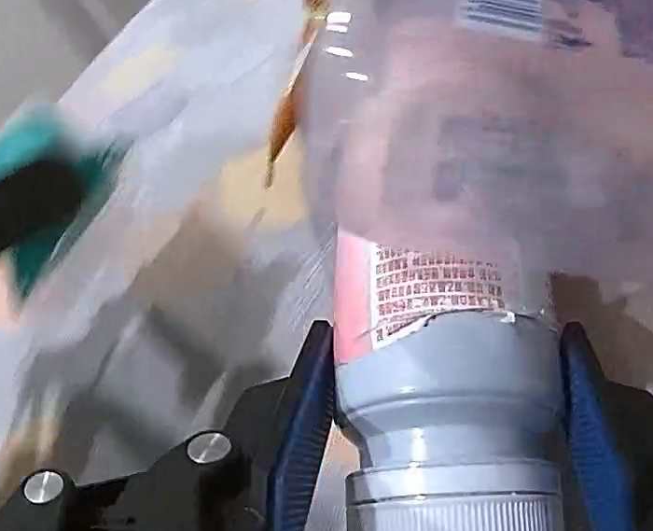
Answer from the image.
Depth reading at the surface at (125, 221)?
Answer:
8.8 inches.
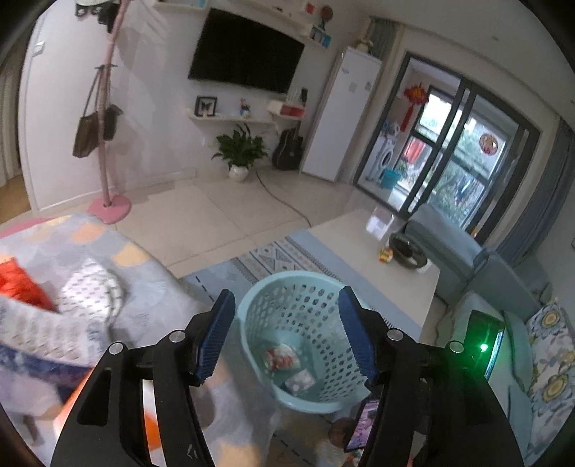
Depth reading at the surface at (276, 353)?
Answer:
18.6 inches.
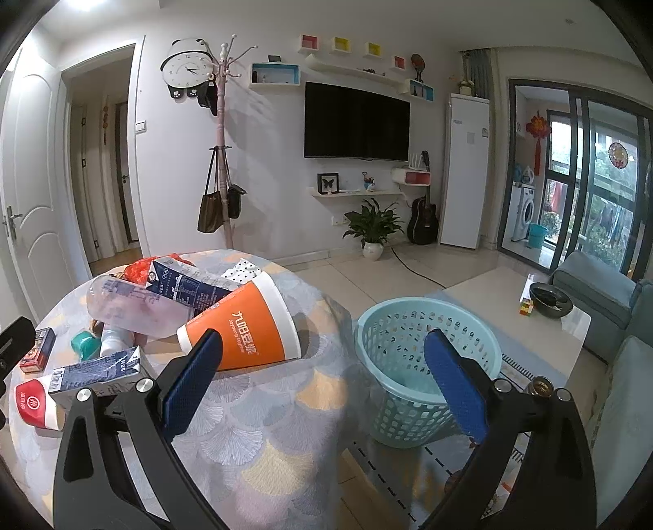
Depth reading at the surface at (216, 401)?
Answer:
7.7 inches.
